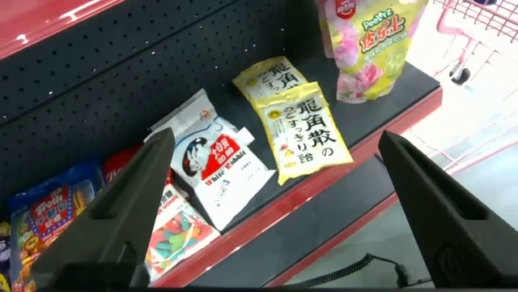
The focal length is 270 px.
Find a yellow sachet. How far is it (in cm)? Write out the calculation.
Pixel: (308, 147)
Opposite edges: (269, 141), (334, 121)
Size in the image = √((334 − 269)² + (141 − 121)²) = 68 px
True size ≈ 12.4 cm
Distance from the camera = focal length × true size / size in the image = 270 × 12.4 / 68 = 49.2 cm
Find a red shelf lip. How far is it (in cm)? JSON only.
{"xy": [198, 264], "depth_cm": 44.4}
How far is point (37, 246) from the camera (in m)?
0.447
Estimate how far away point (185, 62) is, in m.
0.518
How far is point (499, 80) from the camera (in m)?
1.039
